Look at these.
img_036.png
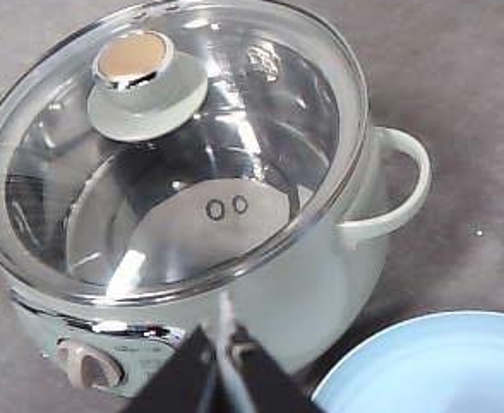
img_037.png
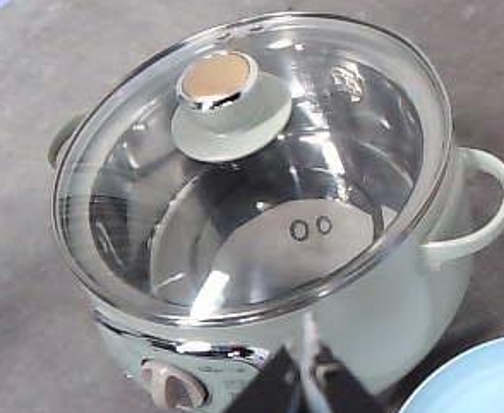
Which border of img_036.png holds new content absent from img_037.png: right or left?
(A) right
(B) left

A

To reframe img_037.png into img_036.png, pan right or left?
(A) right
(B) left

A

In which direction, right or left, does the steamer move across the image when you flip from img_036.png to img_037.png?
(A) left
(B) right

B

